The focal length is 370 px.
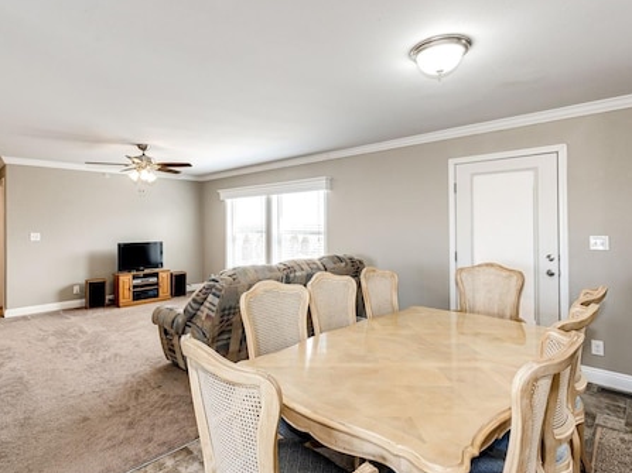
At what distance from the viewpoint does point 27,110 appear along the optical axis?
3145mm

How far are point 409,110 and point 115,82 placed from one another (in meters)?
2.54

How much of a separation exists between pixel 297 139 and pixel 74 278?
4720 millimetres

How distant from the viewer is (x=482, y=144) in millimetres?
4018

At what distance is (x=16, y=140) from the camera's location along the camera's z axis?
4.22 metres

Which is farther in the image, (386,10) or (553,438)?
(386,10)

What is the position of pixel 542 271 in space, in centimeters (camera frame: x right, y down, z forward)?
(214, 32, 370)

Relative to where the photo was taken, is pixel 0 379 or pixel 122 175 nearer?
pixel 0 379

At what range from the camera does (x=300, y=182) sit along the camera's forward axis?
5802 millimetres

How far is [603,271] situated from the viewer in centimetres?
342

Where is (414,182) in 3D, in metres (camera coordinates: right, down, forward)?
(1.18, -0.67, 4.54)

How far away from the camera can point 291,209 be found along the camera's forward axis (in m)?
6.18

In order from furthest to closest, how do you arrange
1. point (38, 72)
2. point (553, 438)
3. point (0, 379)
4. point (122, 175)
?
1. point (122, 175)
2. point (0, 379)
3. point (38, 72)
4. point (553, 438)

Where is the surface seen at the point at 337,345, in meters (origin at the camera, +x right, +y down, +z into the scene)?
(0.11, 0.60, 2.10)

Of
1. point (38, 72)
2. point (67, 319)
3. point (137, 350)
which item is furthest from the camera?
point (67, 319)

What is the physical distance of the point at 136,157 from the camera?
470 cm

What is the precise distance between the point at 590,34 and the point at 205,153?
14.4 ft

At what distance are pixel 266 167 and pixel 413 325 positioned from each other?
14.7 feet

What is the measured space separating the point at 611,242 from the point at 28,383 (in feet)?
17.3

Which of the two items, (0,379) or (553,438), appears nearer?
(553,438)

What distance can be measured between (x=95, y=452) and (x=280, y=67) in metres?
2.76

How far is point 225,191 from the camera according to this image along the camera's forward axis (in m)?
7.10

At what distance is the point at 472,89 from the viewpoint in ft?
9.73
